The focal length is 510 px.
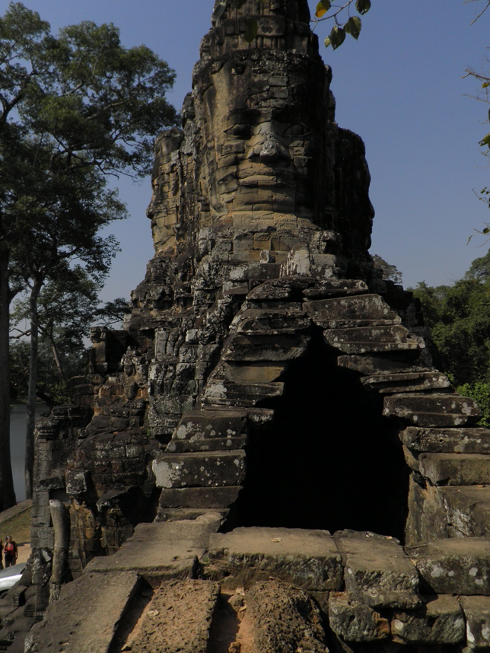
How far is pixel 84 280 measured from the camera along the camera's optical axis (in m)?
22.7

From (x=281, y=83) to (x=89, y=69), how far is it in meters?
14.0

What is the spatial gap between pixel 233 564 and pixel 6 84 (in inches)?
723

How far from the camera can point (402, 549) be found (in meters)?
2.90

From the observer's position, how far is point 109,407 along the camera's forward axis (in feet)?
27.0

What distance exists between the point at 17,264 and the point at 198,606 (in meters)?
18.9

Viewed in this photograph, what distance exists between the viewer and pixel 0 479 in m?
16.8

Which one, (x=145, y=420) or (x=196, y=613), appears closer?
(x=196, y=613)

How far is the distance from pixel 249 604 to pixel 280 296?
329cm

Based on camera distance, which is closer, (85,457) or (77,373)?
(85,457)

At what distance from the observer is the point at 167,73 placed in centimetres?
1981

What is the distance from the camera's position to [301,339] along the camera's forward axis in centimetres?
486

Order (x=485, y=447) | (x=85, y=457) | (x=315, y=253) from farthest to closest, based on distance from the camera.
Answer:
1. (x=85, y=457)
2. (x=315, y=253)
3. (x=485, y=447)

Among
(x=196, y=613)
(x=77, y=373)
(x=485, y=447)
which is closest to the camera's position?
(x=196, y=613)

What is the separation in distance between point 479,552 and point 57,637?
7.00 feet

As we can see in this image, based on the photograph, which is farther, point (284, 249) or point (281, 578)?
point (284, 249)

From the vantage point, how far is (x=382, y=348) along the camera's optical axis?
4656 millimetres

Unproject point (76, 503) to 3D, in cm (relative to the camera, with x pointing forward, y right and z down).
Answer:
(760, -247, 260)

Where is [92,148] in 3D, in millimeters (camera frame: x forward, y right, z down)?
(18785, -5485, -6423)

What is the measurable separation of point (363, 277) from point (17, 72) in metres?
14.5

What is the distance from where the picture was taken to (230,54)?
24.3 ft

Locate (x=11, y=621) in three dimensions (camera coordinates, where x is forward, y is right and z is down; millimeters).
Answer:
(8356, -3773, 4760)

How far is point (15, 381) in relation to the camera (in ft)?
77.0
